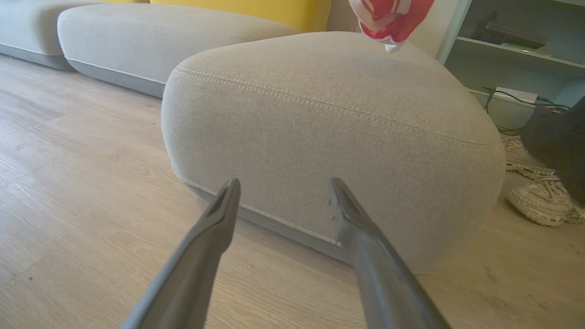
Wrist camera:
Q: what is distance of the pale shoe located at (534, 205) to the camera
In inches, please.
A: 25.3in.
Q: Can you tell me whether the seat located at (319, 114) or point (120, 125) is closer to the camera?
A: The closer one is the seat located at (319, 114).
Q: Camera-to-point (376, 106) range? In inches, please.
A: Somewhere near 11.2in.
